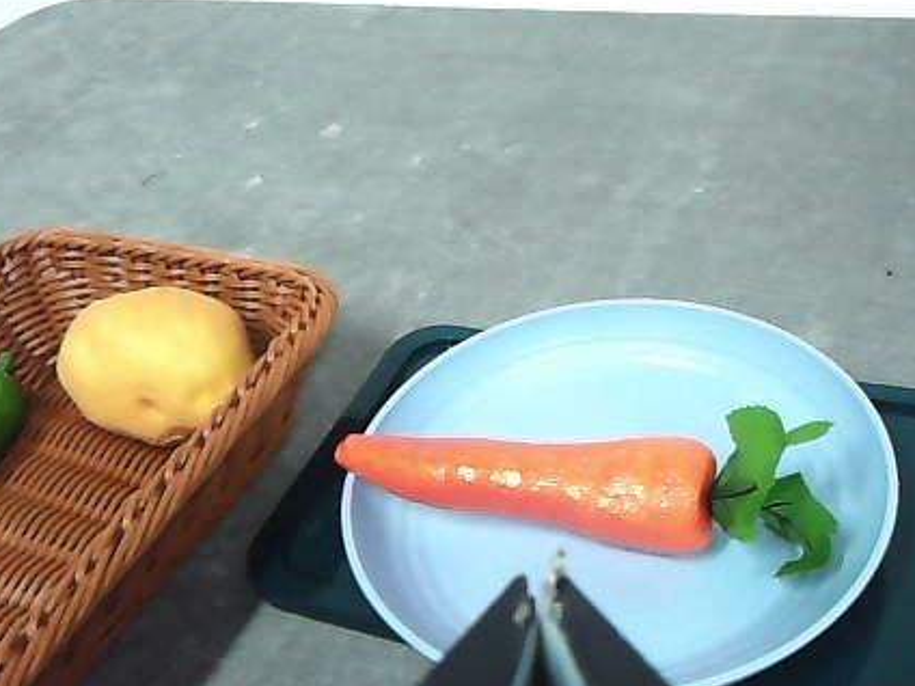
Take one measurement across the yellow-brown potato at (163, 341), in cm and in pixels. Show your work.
Real size ≈ 6.7 cm
Opposite edges: (117, 435), (189, 290)
Apparent size = √((189 - 117)² + (435 - 290)²) = 162 px
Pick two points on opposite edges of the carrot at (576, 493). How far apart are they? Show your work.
Real size ≈ 11.7 cm
Opposite edges: (391, 492), (708, 494)
Apparent size = √((708 - 391)² + (494 - 492)²) = 317 px
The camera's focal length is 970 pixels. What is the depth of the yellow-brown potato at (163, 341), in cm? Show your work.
Depth = focal length · real size / apparent size = 970 · 6.7 / 162 = 40.1 cm
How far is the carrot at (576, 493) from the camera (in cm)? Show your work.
Depth = focal length · real size / apparent size = 970 · 11.7 / 317 = 35.8 cm
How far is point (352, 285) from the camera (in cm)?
52.4
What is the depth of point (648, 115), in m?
0.619
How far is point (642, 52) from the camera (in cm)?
68.8
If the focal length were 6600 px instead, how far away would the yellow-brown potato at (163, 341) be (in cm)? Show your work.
Depth = focal length · real size / apparent size = 6600 · 6.7 / 162 = 273.0 cm
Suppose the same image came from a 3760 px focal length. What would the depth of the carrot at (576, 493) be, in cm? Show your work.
Depth = focal length · real size / apparent size = 3760 · 11.7 / 317 = 138.8 cm
